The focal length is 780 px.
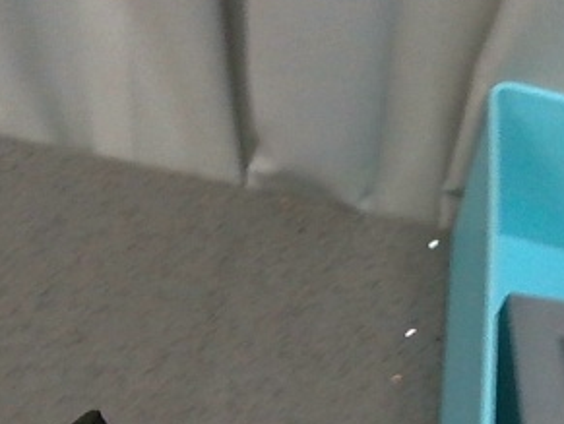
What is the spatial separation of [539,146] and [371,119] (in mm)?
94

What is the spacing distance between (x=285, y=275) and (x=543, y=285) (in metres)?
0.153

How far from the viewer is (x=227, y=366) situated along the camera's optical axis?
38.4cm

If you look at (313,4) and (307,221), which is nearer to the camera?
(313,4)

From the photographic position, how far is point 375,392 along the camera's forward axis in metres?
0.381

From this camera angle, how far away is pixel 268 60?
39.2cm

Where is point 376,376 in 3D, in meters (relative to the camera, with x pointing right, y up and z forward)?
(0.049, -0.084, 0.389)

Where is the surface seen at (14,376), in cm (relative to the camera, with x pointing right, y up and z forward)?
(-12.4, -7.7, 36.8)

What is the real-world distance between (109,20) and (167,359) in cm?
18.3

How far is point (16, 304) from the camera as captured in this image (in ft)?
1.308

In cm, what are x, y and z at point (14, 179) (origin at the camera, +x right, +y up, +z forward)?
(-15.3, 1.8, 46.4)

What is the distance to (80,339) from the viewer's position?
1.269 feet

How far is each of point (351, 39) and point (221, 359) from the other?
6.69 inches

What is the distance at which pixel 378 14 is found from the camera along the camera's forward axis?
384mm

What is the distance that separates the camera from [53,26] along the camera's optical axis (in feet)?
1.452

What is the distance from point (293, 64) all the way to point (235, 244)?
111 mm

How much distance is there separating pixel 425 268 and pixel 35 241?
21.7 centimetres

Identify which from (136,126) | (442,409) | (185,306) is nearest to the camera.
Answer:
(442,409)

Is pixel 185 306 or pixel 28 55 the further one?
pixel 28 55

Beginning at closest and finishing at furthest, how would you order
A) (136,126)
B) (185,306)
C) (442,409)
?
(442,409)
(185,306)
(136,126)

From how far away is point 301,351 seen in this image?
0.395m

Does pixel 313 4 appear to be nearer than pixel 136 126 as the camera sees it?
Yes

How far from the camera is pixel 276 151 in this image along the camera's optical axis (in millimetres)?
439
